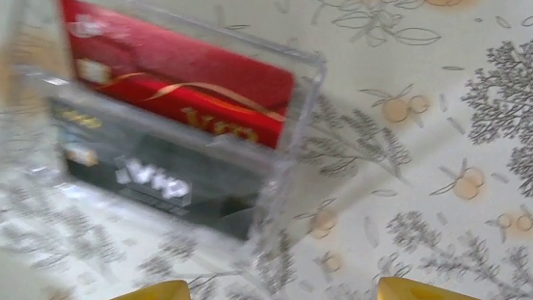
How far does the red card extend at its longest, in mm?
82
